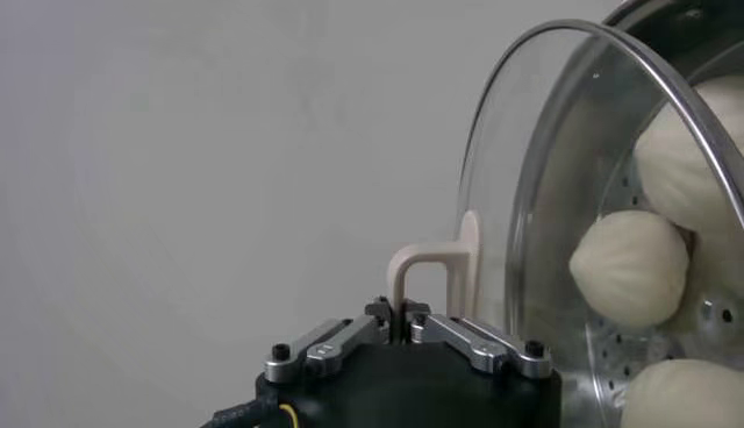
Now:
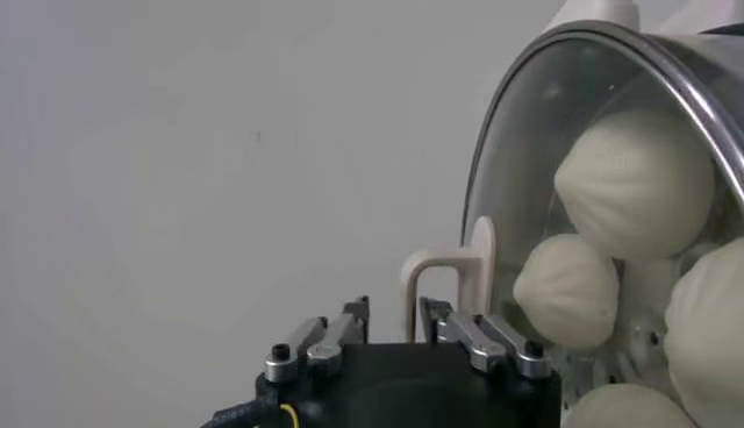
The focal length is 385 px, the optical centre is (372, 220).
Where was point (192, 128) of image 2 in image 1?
[240, 92]
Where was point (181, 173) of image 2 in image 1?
[228, 137]
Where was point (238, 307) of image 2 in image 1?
[276, 272]
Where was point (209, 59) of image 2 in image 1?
[261, 24]
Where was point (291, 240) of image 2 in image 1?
[331, 209]
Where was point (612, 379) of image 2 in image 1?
[670, 357]
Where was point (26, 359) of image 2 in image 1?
[74, 307]
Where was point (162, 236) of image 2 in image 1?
[205, 198]
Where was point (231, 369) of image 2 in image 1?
[266, 331]
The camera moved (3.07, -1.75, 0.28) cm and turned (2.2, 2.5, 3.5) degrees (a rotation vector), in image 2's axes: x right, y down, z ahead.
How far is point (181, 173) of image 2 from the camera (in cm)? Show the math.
Same point in image 1: (228, 137)
Lens distortion: small
Without the rotation = (228, 137) rotated by (-2.2, -2.5, -3.5) degrees = (205, 161)
Parallax in x = 205 - 181 = 24 px
Pixels from centre = 205 - 372 = -167 px
Depth = (focal length × move right - pixels from centre × move ahead) / parallax = (385 × 3.07 - (-167) × 0.28) / 24 = (1181.95 - (-46.76)) / 24 = 1228.71 / 24 = 51.2 cm
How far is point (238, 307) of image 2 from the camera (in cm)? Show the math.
Same point in image 1: (276, 272)
Lens distortion: small
Without the rotation = (276, 272) rotated by (-2.2, -2.5, -3.5) degrees = (261, 294)
Parallax in x = 261 - 238 = 23 px
Pixels from centre = 261 - 372 = -111 px
Depth = (focal length × move right - pixels from centre × move ahead) / parallax = (385 × 3.07 - (-111) × 0.28) / 23 = (1181.95 - (-31.08)) / 23 = 1213.03 / 23 = 52.7 cm
